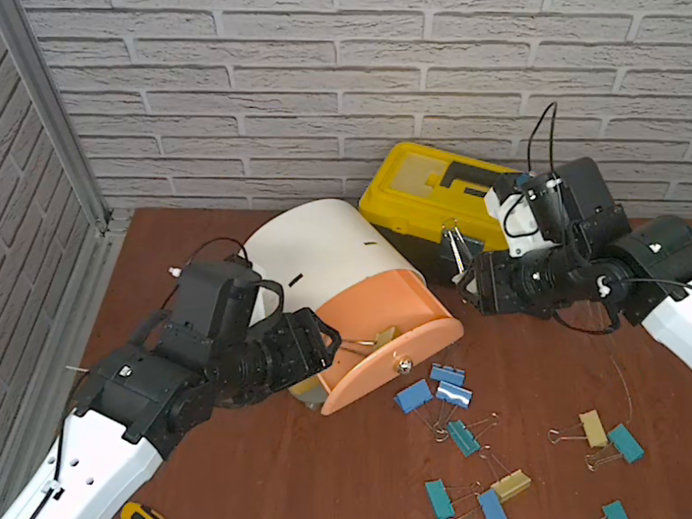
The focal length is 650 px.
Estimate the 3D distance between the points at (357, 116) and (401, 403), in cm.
48.7
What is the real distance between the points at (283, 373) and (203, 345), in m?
0.127
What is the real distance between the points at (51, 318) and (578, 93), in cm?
96.4
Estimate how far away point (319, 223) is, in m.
0.905
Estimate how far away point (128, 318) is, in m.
1.090
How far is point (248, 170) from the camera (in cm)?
119.0
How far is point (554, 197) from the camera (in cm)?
57.4
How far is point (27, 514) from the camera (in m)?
0.431
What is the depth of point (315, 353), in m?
0.642
